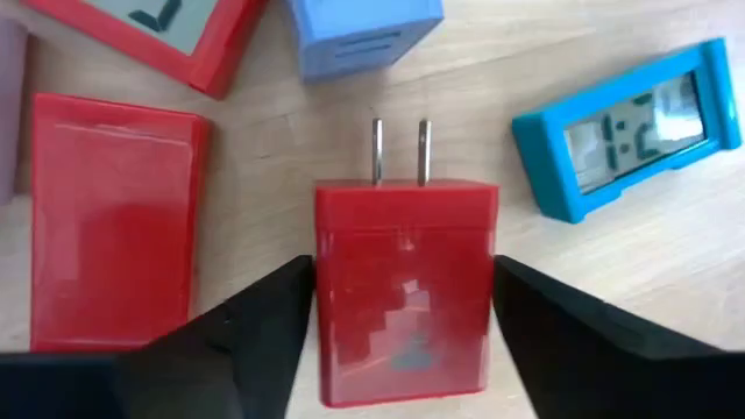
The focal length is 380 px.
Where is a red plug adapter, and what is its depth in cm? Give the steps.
Position in the image: (408, 292)
Opposite edges: (317, 266), (493, 263)
Size in pixels = √((493 − 317)² + (266 − 263)²) = 176 px
Real size ≈ 4.2 cm
Depth = focal length × real size / size in pixels = 380 × 4.2 / 176 = 9.1 cm
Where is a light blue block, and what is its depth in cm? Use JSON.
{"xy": [367, 36], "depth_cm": 6.6}
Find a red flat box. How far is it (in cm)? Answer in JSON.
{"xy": [111, 221], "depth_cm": 8.5}
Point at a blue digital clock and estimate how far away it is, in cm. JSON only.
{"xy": [629, 129], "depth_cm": 11.2}
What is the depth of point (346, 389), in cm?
9.0
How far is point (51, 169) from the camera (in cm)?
8.1
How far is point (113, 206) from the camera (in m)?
0.085
